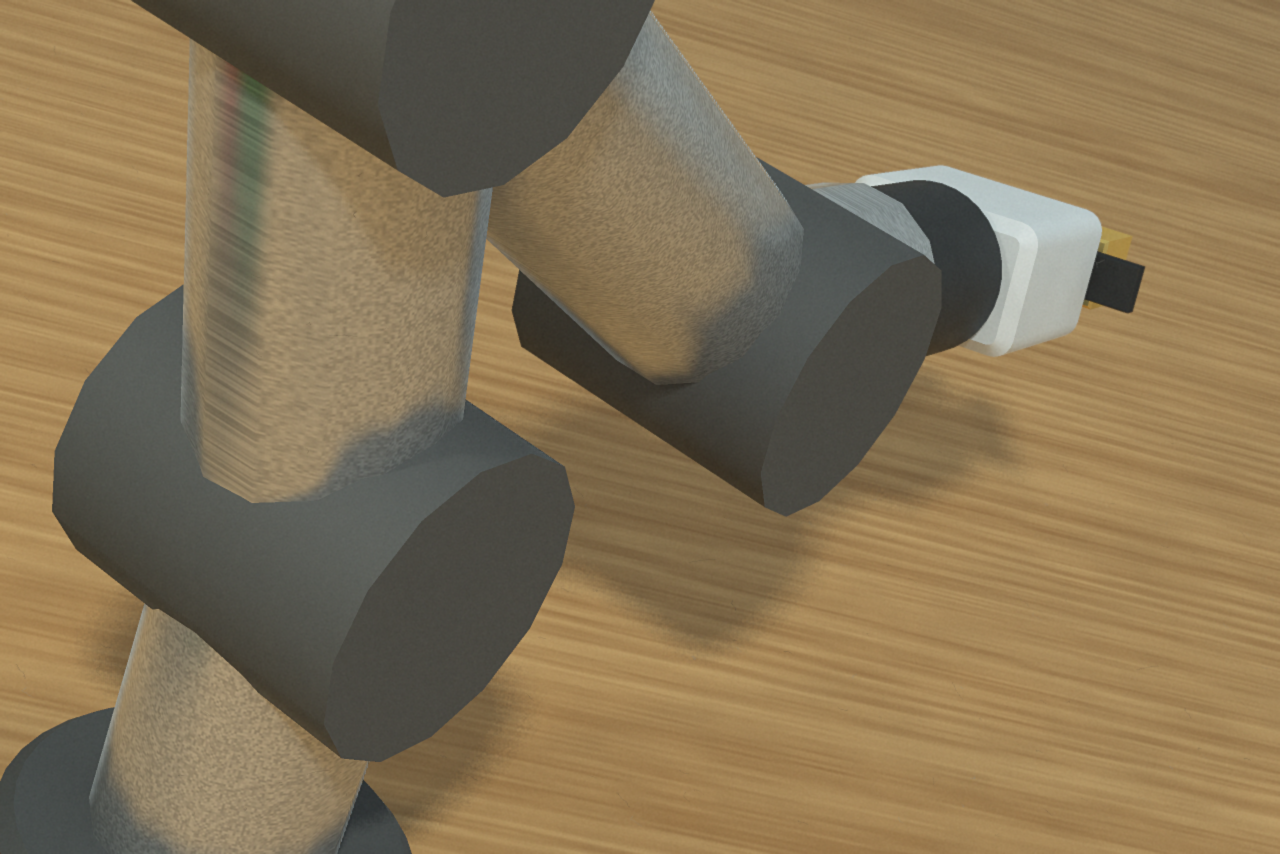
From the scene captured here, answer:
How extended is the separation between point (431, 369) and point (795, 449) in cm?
15.7

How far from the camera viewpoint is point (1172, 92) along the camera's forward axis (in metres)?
1.615

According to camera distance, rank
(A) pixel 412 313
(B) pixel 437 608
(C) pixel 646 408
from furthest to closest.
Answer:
(C) pixel 646 408 → (B) pixel 437 608 → (A) pixel 412 313

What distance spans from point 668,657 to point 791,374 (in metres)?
0.207

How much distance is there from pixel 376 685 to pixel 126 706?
0.073 meters

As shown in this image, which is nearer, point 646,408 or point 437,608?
point 437,608

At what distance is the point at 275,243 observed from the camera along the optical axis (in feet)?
1.457

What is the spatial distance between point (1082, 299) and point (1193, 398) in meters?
0.372

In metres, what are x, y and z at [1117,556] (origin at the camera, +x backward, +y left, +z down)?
(-0.949, -0.191, 0.052)

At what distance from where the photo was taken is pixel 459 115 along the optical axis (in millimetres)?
411

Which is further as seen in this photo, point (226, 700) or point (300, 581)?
point (226, 700)

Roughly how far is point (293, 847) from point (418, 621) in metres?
0.076

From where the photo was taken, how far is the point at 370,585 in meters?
0.475

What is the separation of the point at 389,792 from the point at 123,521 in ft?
0.584

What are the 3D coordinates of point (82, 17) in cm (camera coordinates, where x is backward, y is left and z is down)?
(-107.9, 25.4, -18.6)

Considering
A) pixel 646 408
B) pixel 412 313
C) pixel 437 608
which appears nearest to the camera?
pixel 412 313

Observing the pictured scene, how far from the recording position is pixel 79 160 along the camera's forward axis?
947 mm

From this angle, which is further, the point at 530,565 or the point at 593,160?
the point at 530,565

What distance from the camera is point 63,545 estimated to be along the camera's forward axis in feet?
2.334

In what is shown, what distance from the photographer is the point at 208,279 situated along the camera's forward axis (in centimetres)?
46.1

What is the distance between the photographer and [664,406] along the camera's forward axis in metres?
0.610

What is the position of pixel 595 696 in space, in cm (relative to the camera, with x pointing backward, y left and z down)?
(-73.6, 1.4, 8.4)

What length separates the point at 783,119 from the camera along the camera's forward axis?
128.7cm
